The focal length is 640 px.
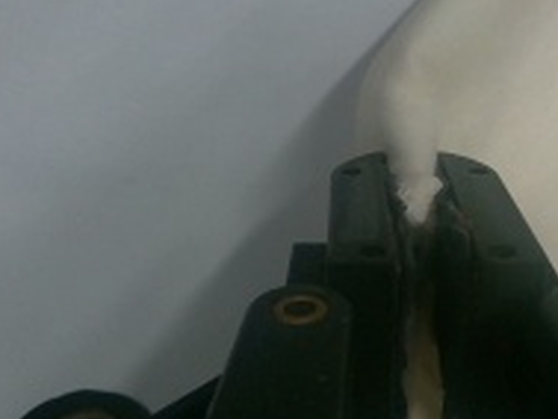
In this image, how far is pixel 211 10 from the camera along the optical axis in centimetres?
15.1

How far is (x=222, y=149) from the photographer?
5.42 inches

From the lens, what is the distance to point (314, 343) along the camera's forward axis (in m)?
0.068

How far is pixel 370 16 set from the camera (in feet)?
0.480

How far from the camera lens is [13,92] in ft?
0.485

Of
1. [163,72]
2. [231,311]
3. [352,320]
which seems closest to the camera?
[352,320]

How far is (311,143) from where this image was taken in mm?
136

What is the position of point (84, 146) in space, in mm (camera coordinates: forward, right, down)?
(141, -41, -14)

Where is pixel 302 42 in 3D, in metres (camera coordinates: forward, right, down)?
(0.145, 0.006, -0.038)

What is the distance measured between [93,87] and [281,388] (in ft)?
0.339

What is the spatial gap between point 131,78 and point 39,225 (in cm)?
3.8

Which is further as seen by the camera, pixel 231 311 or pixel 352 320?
pixel 231 311

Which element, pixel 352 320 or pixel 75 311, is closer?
pixel 352 320

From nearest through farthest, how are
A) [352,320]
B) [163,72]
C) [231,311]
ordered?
[352,320], [231,311], [163,72]

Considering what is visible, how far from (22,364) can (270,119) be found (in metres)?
0.068

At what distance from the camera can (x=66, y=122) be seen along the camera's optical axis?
144 millimetres

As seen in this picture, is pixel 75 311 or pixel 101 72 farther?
pixel 101 72

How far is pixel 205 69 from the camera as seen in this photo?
0.145 meters

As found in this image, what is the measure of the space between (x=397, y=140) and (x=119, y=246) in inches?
2.34

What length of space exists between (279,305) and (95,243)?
6.8cm

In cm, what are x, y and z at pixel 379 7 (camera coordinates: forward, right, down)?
(14.7, 2.4, -4.7)

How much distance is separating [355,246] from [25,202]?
8.3 cm

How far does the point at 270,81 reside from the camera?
0.467ft
